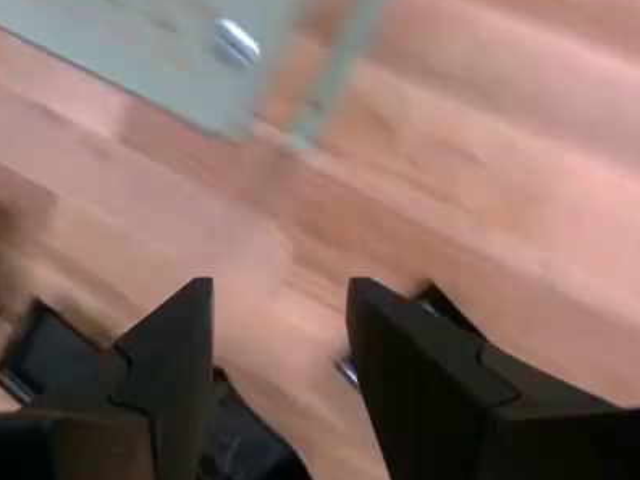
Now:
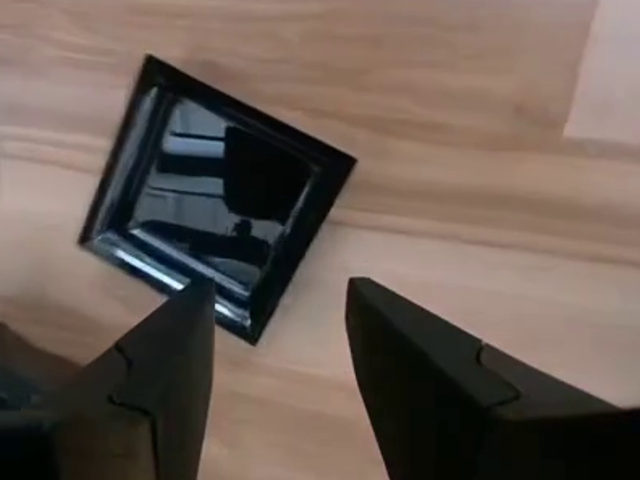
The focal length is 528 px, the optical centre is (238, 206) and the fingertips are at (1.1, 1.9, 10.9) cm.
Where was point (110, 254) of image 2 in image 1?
[340, 368]
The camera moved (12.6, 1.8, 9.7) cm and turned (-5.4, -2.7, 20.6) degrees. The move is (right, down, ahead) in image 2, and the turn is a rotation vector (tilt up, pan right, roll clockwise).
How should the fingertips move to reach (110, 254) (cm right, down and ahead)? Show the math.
Match in image 1: (340, 368)
Lens distortion: small
Without the rotation = (340, 368) rotated by (5.4, 2.7, -20.6) degrees = (405, 268)
Shift in x = 405 − 110 = 295 px
Pixels from centre = 405 − 238 = 167 px
Depth = (focal length × move right − pixels from centre × move ahead) / shift = (528 × 12.6 − 167 × 9.7) / 295 = (6652.8 − 1619.9) / 295 = 5032.9 / 295 = 17.1 cm
Right of the camera = (x − centre x) × depth / focal length = (110 − 238) × 17.1 / 528 = -4.1 cm
Down from the camera = (y − centre y) × depth / focal length = (254 − 206) × 17.1 / 528 = 1.6 cm
Offset = (right, down, depth) − fingertips = (-4.1, 1.6, 17.1) − (1.1, 1.9, 10.9) = (-5.2, -0.3, 6.2) cm
Between the fingers? no
